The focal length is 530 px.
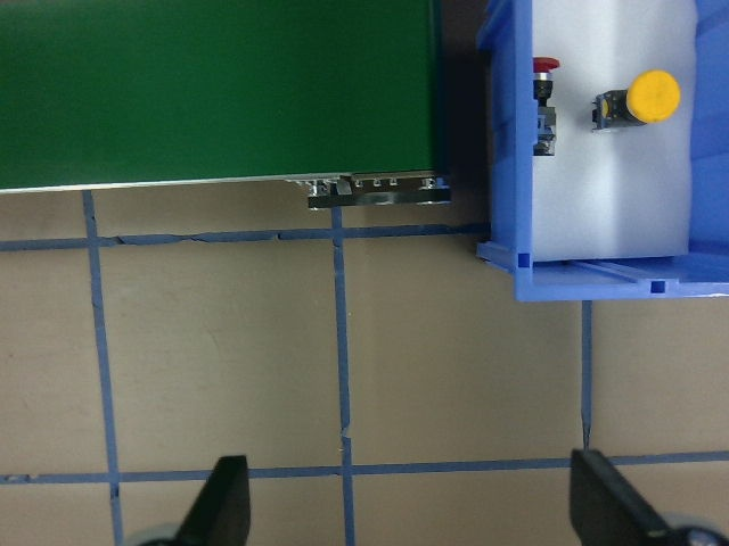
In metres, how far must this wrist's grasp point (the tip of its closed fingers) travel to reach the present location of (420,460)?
0.406

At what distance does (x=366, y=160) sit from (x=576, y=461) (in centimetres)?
32.9

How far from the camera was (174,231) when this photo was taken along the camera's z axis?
0.515 m

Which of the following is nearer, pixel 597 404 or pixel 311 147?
pixel 311 147

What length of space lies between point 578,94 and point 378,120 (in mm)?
183

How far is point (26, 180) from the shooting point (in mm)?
436

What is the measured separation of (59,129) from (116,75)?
0.065m

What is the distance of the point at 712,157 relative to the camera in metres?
0.444

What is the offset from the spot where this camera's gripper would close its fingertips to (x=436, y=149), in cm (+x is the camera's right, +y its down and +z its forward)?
(4.5, -15.9, 27.3)

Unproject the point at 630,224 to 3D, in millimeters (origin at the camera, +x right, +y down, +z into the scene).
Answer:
(238, -44, 479)

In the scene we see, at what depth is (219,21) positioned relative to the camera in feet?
1.390

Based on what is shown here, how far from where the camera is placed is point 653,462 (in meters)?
0.537

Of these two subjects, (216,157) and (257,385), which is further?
(257,385)

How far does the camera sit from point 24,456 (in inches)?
21.46

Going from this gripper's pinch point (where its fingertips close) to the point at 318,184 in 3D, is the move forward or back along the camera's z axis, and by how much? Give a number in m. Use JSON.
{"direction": "forward", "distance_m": 0.303}

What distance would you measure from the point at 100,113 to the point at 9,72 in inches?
3.24

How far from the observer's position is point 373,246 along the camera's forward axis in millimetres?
515

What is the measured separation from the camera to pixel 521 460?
53.8cm

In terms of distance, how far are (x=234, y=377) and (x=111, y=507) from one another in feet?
0.640

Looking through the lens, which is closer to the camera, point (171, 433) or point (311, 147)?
point (311, 147)

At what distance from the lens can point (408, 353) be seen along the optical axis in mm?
528

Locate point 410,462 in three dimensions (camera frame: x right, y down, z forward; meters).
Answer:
(0.045, 0.194, 0.541)

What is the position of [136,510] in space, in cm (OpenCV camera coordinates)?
(-24.1, 24.8, 55.1)

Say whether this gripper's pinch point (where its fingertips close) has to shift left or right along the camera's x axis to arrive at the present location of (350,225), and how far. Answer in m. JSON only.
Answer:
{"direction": "left", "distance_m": 0.028}

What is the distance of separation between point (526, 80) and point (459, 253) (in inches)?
7.57
